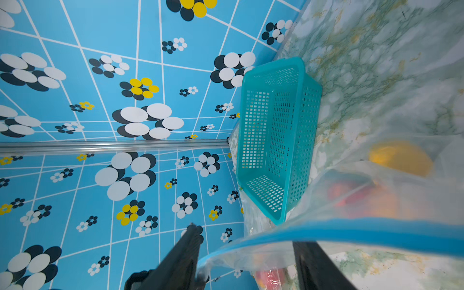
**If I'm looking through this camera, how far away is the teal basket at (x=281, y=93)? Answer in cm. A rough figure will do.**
51 cm

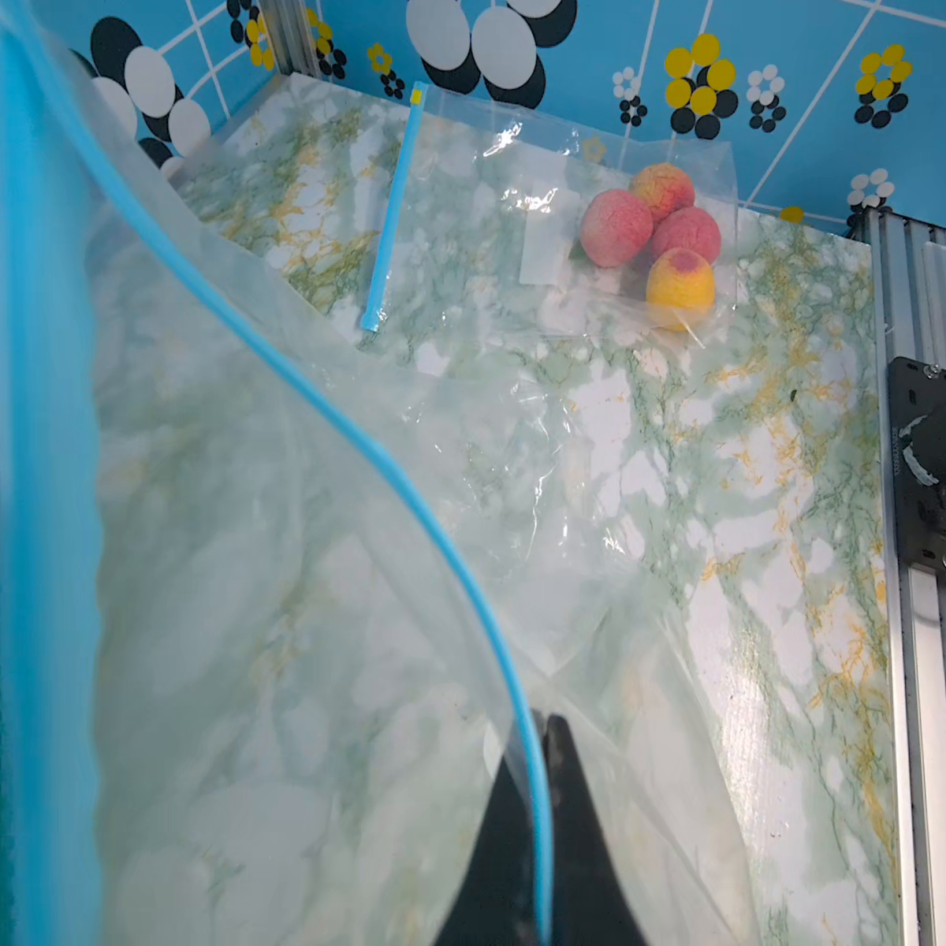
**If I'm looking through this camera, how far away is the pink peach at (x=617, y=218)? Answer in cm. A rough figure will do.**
50 cm

